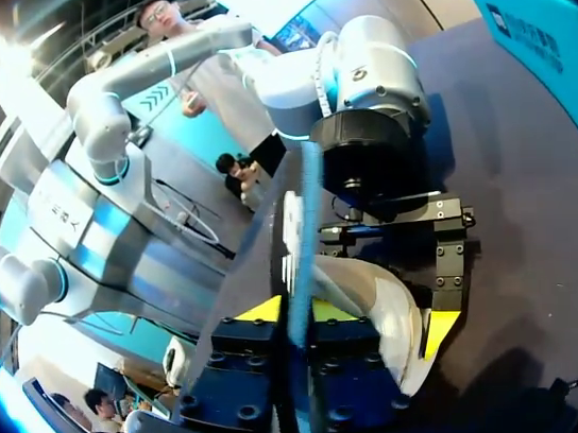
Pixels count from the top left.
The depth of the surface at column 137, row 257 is 58 centimeters.
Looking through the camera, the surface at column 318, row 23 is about 140 centimeters away.
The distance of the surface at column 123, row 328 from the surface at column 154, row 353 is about 44 centimeters.
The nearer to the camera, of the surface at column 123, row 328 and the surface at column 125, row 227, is the surface at column 125, row 227.
